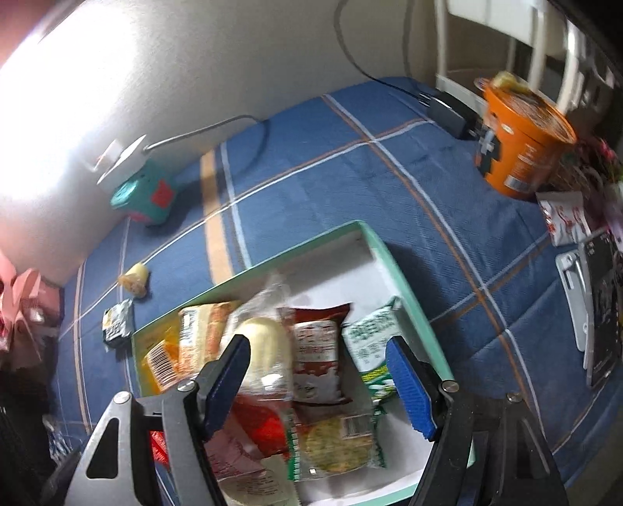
(1) How far away from the viewer does the green-rimmed box near <401, 282> sit? Answer in metres.
Solution: Around 0.174m.
(2) What's the distance to the green biscuit pack near <370, 343> from the camera position? Answer in metres.
Solution: Around 0.163m.
(3) How far away from the viewer does the surface at <430, 299> sit? Answer in metres.
Solution: Around 0.189m.
(4) i need the depth for the surface at <295, 224>
Answer in metres.
Solution: Around 0.247m.
